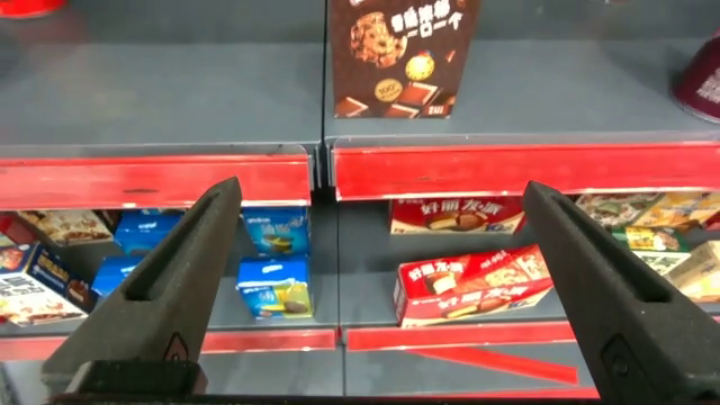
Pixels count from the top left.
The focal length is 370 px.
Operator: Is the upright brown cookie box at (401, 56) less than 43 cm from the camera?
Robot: Yes.
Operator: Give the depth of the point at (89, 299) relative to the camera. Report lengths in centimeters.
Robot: ~58.7 cm.
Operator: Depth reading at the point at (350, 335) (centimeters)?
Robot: ~60.2 cm.
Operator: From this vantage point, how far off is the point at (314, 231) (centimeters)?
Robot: ~70.3 cm.
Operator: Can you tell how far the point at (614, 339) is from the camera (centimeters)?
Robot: ~8.0 cm.
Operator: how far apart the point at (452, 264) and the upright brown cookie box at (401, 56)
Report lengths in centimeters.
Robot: ~37.7 cm.
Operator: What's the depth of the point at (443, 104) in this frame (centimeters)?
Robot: ~27.3 cm.
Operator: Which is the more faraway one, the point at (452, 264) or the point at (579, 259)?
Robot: The point at (452, 264).
